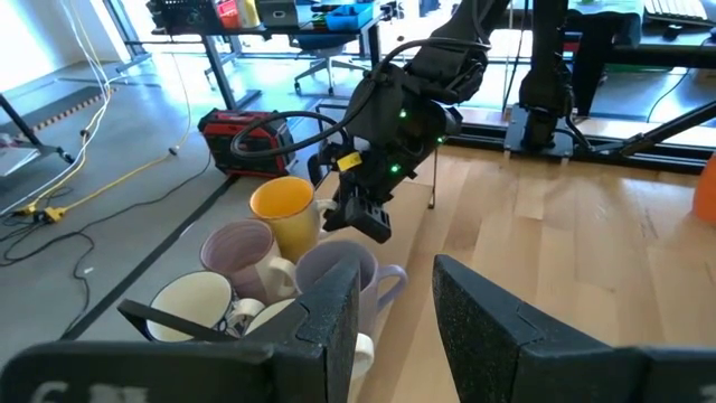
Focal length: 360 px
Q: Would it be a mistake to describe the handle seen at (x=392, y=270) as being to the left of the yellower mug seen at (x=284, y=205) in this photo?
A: yes
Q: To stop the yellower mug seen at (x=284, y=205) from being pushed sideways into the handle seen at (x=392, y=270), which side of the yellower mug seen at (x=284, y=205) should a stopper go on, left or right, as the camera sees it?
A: right
